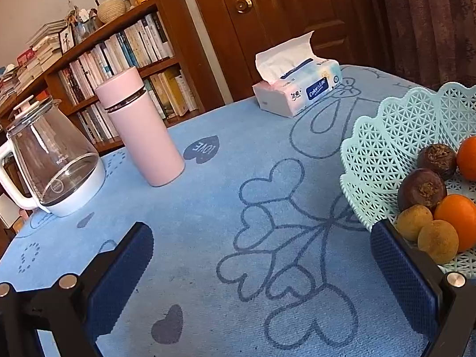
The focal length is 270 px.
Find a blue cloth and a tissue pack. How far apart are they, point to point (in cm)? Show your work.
Blue cloth: at (262, 289), depth: about 18.5 cm
Tissue pack: at (297, 78), depth: about 40.9 cm
Difference in the image plane: about 22.0 cm
Depth difference = 40.9 - 18.5 = 22.4 cm
Straight-line distance = sqrt(difference in the image plane^2 + depth difference^2) = sqrt(22.0^2 + 22.4^2) = 31.4 cm
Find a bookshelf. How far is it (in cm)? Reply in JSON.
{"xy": [189, 58], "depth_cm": 105.1}
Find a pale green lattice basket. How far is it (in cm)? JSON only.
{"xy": [385, 143], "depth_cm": 24.1}
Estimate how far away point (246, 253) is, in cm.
22.2
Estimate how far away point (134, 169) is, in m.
0.43
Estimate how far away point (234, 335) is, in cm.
15.7
